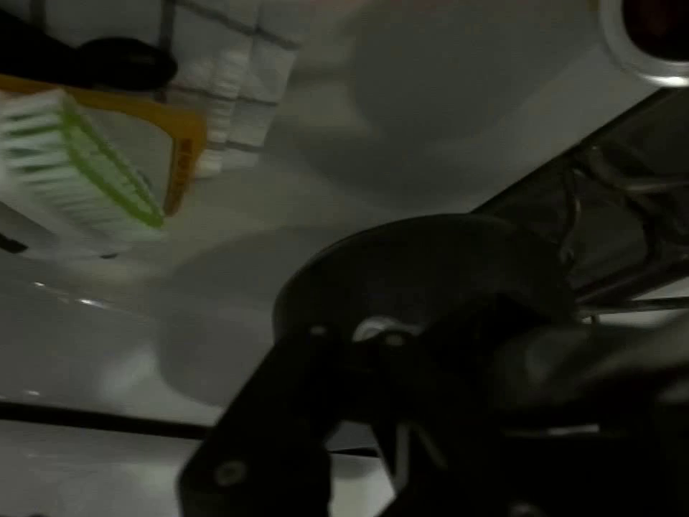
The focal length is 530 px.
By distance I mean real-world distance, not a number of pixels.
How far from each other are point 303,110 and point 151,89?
87 millimetres

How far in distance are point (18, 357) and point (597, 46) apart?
1.291 ft

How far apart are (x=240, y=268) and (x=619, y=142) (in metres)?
0.28

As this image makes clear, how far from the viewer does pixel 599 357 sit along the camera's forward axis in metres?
0.11

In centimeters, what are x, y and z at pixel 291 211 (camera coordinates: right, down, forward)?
(-3.4, -3.1, 34.8)

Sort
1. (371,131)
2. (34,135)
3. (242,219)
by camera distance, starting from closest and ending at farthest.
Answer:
(34,135) → (371,131) → (242,219)

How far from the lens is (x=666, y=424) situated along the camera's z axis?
8.4cm

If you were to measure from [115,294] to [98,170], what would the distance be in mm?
225

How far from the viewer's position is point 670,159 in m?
0.33

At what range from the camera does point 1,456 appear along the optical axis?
0.32 meters

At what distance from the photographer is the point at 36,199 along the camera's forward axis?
195mm

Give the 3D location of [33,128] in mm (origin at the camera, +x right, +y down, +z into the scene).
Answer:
(-101, -42, 183)

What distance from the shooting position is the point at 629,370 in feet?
0.33

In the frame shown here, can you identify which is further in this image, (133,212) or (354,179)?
(354,179)

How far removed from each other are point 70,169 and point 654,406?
18.5 cm

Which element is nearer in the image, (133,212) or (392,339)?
(392,339)

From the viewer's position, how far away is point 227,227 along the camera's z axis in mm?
362

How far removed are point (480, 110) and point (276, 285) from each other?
23.2 cm

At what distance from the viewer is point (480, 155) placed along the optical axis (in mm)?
302

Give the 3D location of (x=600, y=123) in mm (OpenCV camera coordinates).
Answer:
(141, -75, 278)

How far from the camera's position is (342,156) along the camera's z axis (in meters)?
0.30

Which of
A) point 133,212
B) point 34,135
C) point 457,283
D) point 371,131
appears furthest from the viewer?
point 371,131
